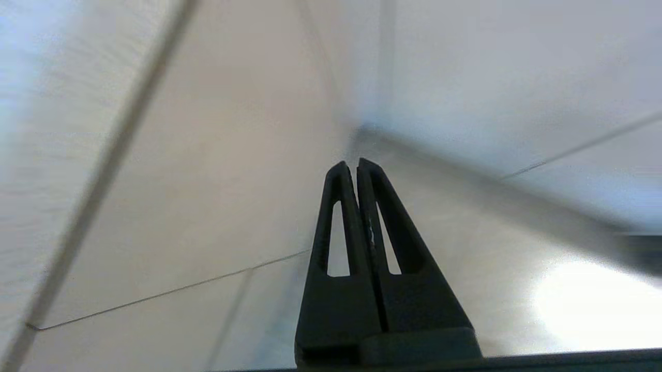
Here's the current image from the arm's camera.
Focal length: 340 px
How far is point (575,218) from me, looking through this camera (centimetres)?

About 86.8 centimetres from the camera.

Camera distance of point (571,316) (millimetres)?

Depth: 836 millimetres.

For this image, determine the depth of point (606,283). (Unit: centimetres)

Approximately 83.2 centimetres.

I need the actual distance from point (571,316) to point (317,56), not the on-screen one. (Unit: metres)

I'd say 0.891 metres.

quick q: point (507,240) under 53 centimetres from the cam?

No

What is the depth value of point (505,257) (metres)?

I'd say 0.881 metres.

